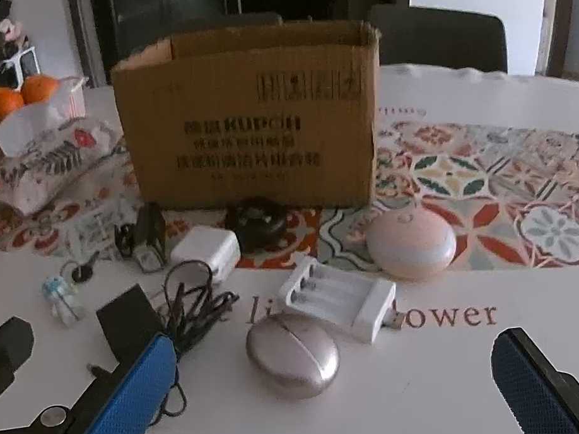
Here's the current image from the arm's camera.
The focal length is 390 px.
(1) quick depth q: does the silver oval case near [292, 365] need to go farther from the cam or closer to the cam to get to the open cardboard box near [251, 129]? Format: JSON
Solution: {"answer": "farther"}
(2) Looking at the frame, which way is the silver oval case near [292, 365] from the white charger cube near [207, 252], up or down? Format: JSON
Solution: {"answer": "down"}
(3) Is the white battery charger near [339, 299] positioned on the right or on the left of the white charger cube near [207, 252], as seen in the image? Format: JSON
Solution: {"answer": "right"}
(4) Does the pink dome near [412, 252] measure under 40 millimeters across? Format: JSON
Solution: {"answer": false}
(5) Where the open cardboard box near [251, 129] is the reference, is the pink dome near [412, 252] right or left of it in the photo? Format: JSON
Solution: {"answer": "right"}
